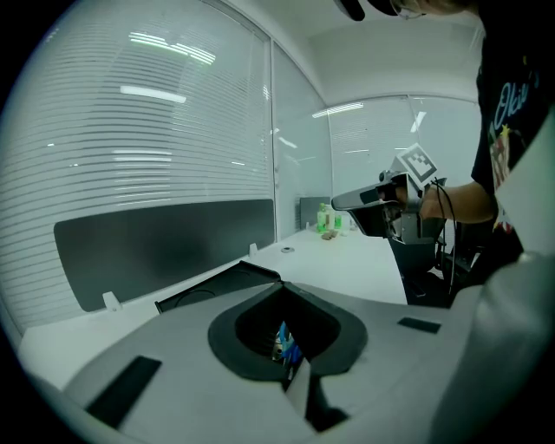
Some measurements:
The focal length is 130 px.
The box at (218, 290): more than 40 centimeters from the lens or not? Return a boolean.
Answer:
false
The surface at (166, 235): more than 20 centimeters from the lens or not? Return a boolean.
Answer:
true
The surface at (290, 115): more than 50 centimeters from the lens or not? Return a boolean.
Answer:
true
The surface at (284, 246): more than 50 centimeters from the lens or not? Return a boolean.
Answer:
true
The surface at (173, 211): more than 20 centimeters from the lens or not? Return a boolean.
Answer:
true
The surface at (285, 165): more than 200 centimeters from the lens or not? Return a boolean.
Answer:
false
